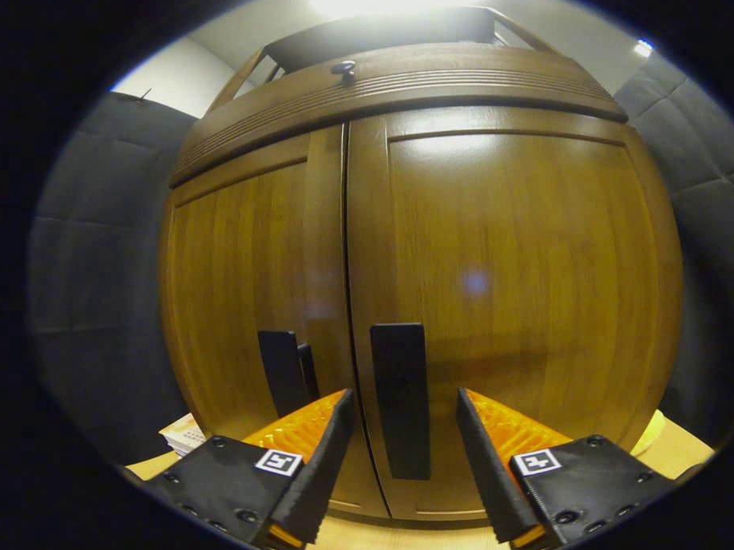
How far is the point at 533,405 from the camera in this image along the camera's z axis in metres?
0.13

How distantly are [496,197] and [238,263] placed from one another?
0.22m

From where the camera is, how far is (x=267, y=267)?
0.663 feet

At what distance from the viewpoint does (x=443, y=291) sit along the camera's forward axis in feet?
0.52

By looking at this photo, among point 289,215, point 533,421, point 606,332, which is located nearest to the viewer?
point 533,421

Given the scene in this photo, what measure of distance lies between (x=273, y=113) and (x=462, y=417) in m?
0.34

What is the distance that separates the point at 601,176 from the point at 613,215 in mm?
37

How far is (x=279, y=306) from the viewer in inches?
7.80

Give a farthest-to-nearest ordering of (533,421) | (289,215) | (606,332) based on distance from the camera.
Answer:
(289,215), (606,332), (533,421)

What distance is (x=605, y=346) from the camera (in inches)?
4.58

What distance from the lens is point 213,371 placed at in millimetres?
232

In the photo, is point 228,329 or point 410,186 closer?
point 410,186

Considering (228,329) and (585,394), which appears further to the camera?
(228,329)

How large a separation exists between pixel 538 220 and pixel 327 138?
0.593ft

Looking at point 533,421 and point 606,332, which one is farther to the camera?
point 606,332

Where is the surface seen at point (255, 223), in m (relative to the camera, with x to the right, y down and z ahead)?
(-0.099, -0.051, 0.208)

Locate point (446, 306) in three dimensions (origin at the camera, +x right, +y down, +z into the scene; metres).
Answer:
(0.051, 0.023, 0.157)

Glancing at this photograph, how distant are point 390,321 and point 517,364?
0.09 m

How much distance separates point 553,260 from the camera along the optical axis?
134 millimetres

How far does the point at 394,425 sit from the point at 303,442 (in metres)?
0.08

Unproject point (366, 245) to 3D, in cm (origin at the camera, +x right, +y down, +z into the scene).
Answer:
(-0.1, -2.3, 17.5)

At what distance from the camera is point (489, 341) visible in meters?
0.15

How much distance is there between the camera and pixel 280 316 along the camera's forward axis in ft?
0.65
